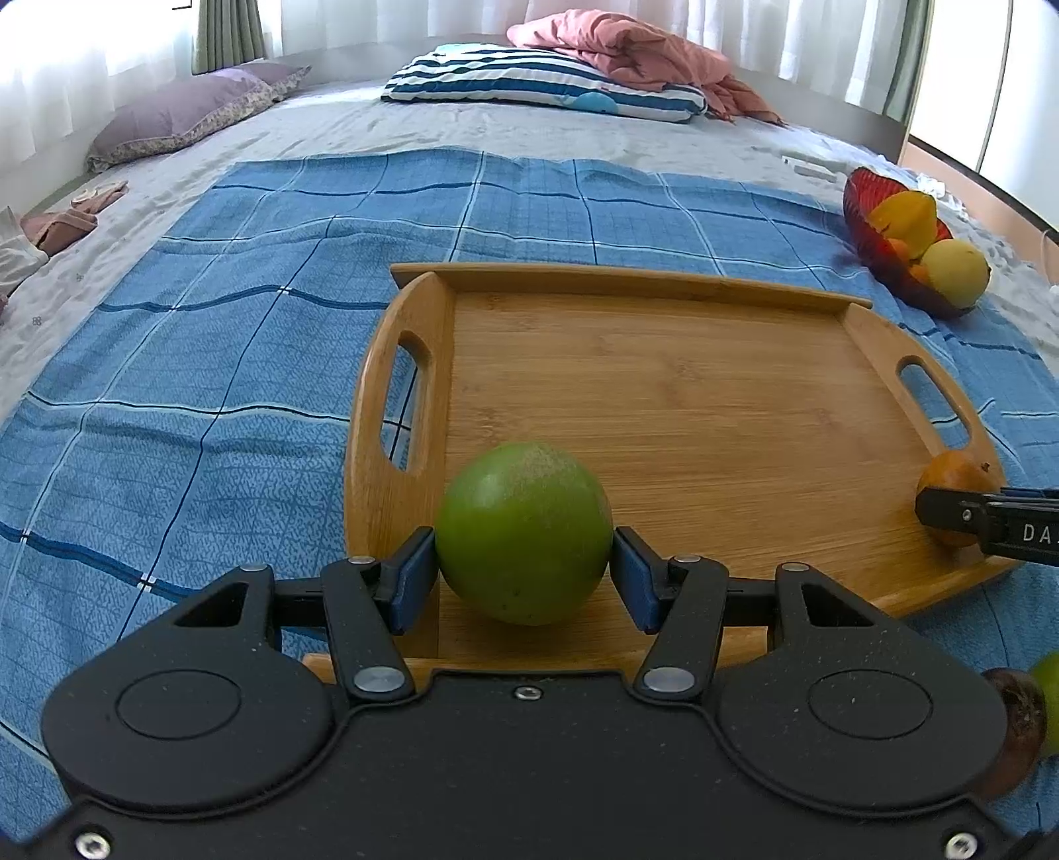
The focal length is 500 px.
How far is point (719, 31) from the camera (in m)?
1.112
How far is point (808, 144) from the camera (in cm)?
98.4
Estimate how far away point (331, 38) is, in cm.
113.9
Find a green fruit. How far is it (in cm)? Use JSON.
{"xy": [523, 533], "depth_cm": 12.6}
